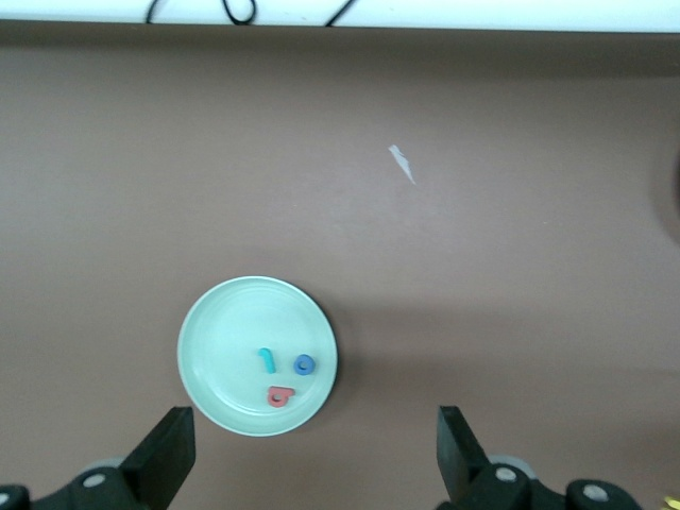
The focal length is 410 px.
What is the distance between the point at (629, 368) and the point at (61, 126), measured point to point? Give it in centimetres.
78.2 centimetres.
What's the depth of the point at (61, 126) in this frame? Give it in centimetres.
54.5 centimetres.
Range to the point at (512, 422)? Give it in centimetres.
49.9 centimetres.
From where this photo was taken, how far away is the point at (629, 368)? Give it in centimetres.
48.3 centimetres.
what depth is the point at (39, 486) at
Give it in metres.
0.567 metres.
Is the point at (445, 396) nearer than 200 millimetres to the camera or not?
No.
